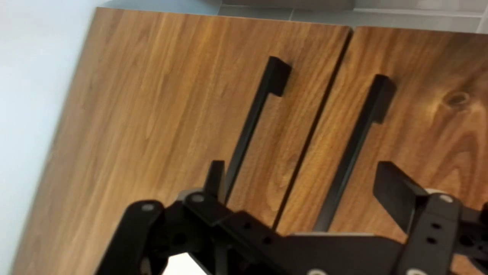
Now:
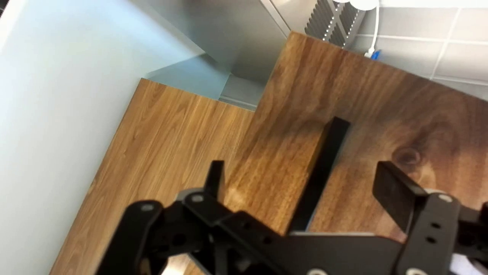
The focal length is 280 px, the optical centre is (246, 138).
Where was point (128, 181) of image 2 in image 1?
[87, 142]
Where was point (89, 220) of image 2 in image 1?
[49, 194]
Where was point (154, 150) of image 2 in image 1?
[114, 98]
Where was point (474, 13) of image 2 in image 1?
out of view
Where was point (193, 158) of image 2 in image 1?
[159, 101]
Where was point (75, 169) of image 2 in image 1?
[23, 132]
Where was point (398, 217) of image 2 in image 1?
on the gripper
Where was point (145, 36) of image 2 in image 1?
out of view
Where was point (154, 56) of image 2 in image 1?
out of view
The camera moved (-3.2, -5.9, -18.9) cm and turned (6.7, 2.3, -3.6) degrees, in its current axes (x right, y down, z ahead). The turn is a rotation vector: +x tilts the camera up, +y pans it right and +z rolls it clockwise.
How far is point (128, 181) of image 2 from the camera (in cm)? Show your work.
Same point in image 1: (87, 142)
Lens distortion: small
With the camera's turn undone = (87, 142) rotated by (-6.7, -2.3, 3.6) degrees = (70, 165)
Parallax in x = 70 - 128 = -58 px
Pixels from centre = 70 - 246 = -176 px
Depth = (focal length * move right - pixels from centre * move ahead) / parallax = (280 * (-3.2) - (-176) * (-18.9)) / (-58) = (-896 - 3326.4) / (-58) = -4222.4 / (-58) = 72.8 cm
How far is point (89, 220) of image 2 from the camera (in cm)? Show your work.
Same point in image 1: (49, 194)
Lens distortion: small
With the camera's turn undone = (49, 194) rotated by (-6.7, -2.3, 3.6) degrees = (21, 218)
Parallax in x = 21 - 89 = -68 px
Pixels from centre = 21 - 246 = -225 px
Depth = (focal length * move right - pixels from centre * move ahead) / parallax = (280 * (-3.2) - (-225) * (-18.9)) / (-68) = (-896 - 4252.5) / (-68) = -5148.5 / (-68) = 75.7 cm
